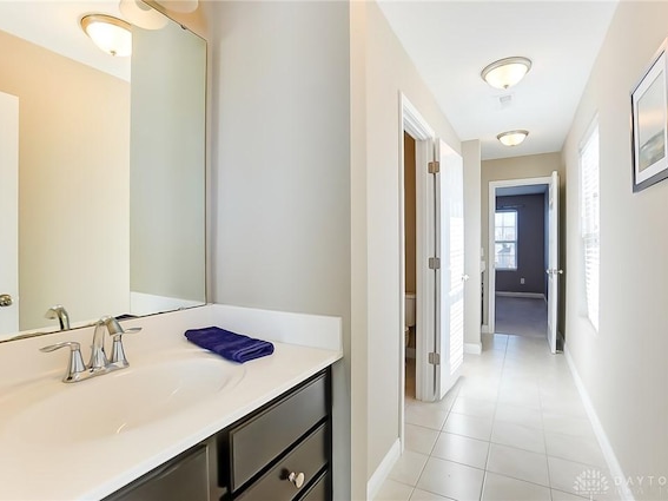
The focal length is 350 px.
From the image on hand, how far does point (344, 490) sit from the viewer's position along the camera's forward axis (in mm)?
1311

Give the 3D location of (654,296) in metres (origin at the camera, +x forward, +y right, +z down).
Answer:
(1.39, 1.24, 0.18)

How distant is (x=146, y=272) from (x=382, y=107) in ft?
4.46

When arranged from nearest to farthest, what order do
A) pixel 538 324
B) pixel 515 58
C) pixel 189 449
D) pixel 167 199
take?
pixel 189 449 → pixel 167 199 → pixel 515 58 → pixel 538 324

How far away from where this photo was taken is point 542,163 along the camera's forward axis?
4718 millimetres

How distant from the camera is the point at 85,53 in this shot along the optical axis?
47.3 inches

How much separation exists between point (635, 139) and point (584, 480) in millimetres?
1699

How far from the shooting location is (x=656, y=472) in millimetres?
1349

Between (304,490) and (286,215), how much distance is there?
0.96 m

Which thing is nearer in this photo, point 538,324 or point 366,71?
point 366,71

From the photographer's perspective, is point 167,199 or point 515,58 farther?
point 515,58

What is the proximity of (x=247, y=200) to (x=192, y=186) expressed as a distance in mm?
274

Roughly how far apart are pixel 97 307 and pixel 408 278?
10.4 ft

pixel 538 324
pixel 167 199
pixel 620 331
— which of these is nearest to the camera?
pixel 167 199

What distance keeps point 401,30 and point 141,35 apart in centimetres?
135

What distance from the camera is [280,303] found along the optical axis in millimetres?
1420

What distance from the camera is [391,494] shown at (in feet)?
5.76

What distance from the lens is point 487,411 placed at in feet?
8.57

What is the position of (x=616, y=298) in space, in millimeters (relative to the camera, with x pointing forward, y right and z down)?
(1903, 1498, 256)

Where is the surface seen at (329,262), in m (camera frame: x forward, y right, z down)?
(1.33, -0.02, 0.04)

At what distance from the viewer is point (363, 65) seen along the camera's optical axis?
1.44 meters

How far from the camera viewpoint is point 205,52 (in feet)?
5.20
